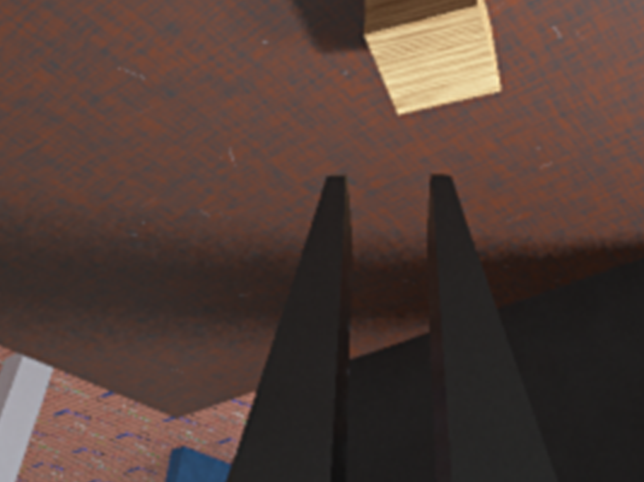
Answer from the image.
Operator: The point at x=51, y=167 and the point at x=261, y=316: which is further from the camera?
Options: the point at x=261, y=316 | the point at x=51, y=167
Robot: the point at x=261, y=316
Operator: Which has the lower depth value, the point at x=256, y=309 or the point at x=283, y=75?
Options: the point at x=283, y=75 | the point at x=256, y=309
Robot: the point at x=283, y=75
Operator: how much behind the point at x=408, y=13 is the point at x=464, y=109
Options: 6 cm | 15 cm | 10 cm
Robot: 10 cm
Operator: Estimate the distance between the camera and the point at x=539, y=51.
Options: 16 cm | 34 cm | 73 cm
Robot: 34 cm
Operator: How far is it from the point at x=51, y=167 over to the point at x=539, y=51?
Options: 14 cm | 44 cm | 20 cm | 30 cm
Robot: 30 cm
